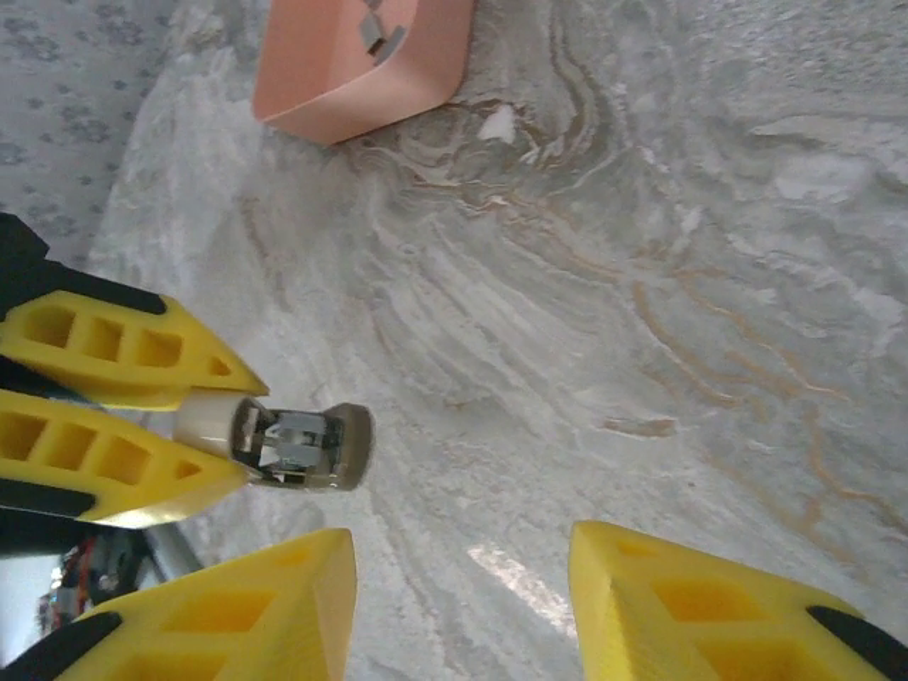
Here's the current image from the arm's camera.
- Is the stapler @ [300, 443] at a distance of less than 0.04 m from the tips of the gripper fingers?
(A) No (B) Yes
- A
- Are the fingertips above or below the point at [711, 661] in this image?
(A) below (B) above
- B
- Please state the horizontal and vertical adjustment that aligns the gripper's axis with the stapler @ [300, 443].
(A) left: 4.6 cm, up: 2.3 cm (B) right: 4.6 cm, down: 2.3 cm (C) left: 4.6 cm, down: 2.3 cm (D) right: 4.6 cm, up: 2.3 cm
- C
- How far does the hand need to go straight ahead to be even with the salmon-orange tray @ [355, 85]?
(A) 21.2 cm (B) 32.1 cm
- A
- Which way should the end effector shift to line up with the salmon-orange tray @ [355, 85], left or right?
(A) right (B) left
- B
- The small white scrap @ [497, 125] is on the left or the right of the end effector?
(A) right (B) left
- A
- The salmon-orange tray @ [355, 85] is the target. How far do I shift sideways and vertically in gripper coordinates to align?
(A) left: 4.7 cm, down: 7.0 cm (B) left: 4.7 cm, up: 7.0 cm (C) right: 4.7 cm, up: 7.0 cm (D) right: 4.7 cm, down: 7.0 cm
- B
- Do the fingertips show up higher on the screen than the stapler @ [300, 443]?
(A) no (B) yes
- A
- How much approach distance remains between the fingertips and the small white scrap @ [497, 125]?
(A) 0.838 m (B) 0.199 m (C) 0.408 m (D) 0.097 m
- B
